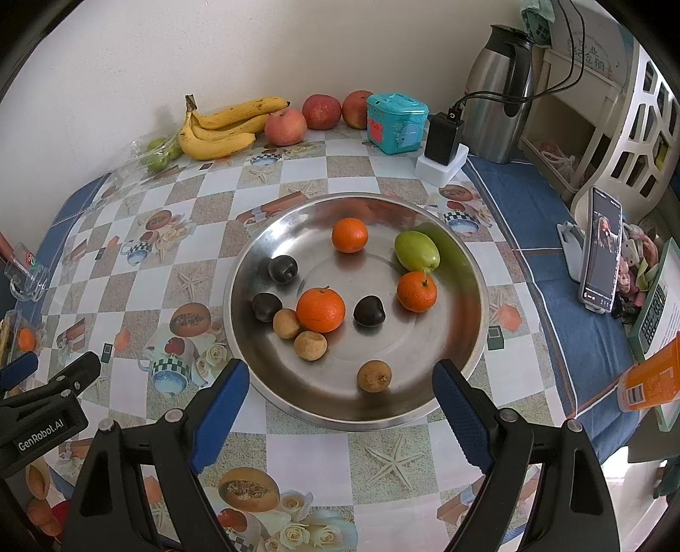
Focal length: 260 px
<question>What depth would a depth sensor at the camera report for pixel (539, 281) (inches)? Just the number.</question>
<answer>9.8</answer>
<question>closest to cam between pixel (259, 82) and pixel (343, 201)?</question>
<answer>pixel (343, 201)</answer>
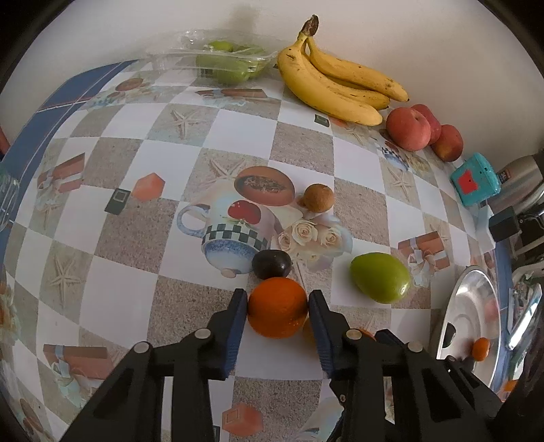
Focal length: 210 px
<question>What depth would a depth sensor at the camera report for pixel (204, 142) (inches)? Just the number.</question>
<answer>7.1</answer>
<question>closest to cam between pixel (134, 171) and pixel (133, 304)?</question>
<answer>pixel (133, 304)</answer>
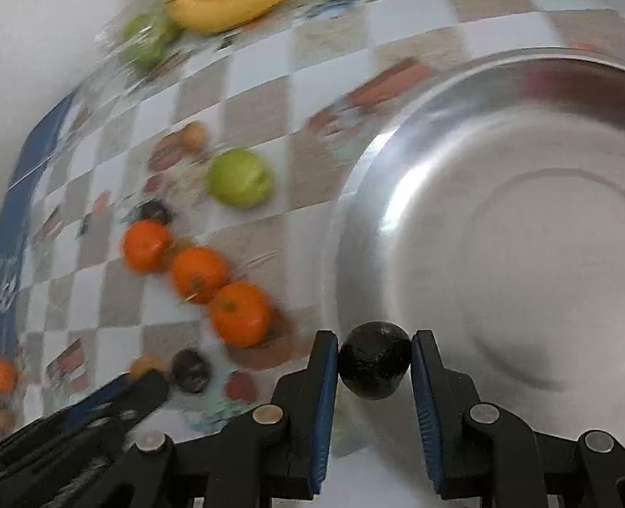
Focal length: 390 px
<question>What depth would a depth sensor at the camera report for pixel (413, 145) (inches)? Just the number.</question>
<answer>7.6</answer>
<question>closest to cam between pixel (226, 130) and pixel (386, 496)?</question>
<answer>pixel (386, 496)</answer>
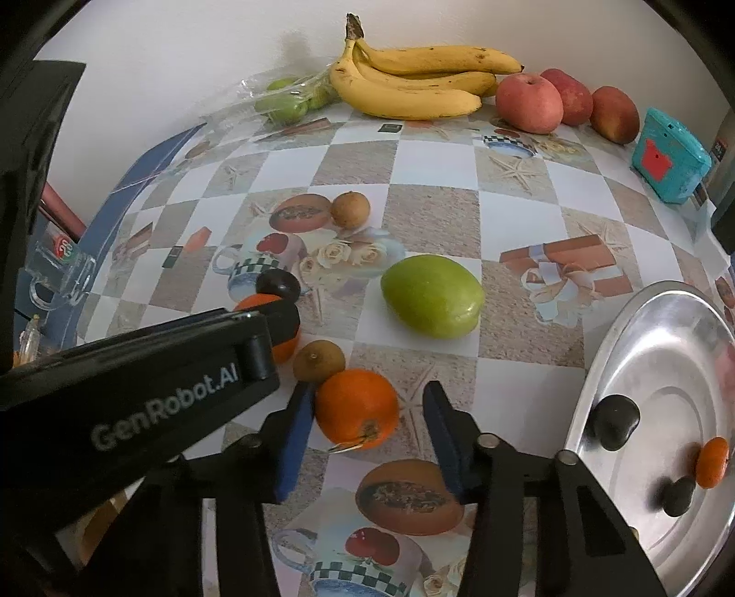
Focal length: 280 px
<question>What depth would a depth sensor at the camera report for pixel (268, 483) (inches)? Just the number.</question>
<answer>2.4</answer>
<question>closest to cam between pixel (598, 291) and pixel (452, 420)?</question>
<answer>pixel (452, 420)</answer>
